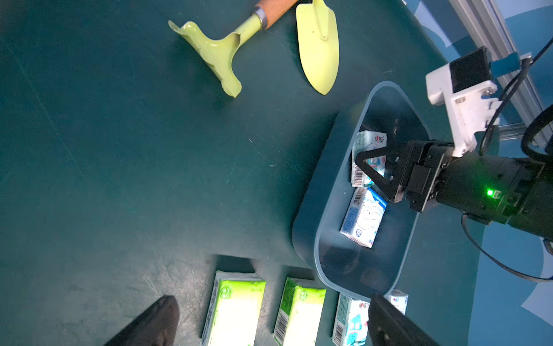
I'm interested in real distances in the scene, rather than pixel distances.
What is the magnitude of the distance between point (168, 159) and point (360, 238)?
0.840 feet

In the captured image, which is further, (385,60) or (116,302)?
(385,60)

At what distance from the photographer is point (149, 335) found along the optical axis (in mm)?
71

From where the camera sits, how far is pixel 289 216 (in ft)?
0.81

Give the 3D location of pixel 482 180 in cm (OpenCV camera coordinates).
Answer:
(18.7, -0.3, 17.3)

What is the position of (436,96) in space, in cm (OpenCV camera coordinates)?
(16.1, -8.0, 19.0)

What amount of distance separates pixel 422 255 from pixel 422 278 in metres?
0.05

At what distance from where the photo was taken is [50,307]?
151 millimetres

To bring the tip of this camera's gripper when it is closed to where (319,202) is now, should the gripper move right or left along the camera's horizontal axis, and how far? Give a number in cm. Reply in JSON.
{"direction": "right", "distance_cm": 4.9}

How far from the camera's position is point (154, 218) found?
0.18 m

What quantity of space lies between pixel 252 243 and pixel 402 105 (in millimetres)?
250

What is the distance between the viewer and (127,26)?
0.16 m

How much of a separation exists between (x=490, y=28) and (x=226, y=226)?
1.655ft

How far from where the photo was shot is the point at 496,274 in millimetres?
529

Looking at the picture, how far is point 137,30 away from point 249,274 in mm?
242

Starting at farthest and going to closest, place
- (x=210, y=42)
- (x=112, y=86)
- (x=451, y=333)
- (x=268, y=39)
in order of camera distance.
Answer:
(x=451, y=333), (x=268, y=39), (x=210, y=42), (x=112, y=86)

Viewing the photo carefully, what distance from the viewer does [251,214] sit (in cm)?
22.4

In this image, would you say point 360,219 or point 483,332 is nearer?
point 360,219

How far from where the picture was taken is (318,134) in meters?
0.26

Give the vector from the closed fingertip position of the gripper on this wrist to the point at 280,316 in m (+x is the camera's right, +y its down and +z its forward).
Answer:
(0.008, 0.104, 0.147)

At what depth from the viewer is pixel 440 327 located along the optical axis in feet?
1.52

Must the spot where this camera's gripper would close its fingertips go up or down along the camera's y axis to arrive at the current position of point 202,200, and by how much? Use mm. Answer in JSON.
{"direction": "up", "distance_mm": 34}

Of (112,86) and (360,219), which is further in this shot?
(360,219)

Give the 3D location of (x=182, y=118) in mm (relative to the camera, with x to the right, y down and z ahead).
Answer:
(-87, -58, 187)

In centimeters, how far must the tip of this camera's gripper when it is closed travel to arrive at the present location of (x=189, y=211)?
13.2

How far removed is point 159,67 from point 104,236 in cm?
14.7

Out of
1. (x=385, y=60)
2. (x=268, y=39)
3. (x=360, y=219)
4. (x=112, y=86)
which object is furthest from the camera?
(x=385, y=60)
